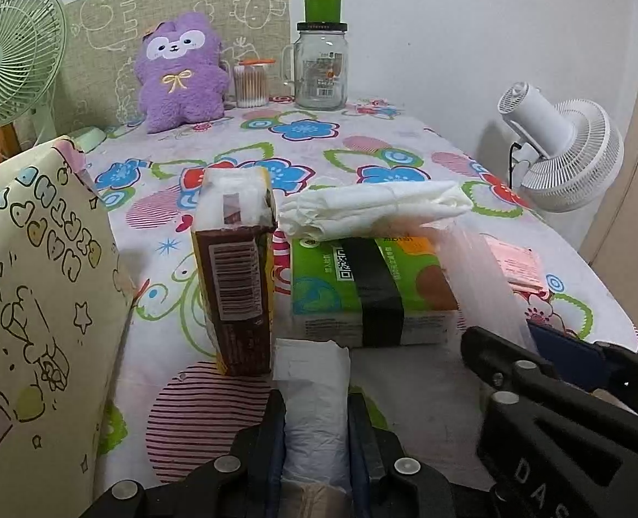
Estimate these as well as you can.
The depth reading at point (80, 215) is 4.4 in.
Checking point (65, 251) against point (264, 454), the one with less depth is point (264, 454).
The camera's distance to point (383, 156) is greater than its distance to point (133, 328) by 6.8 in.
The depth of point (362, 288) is 5.5 in.
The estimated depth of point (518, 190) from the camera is 24.4 in.
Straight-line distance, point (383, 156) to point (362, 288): 8.7 in.
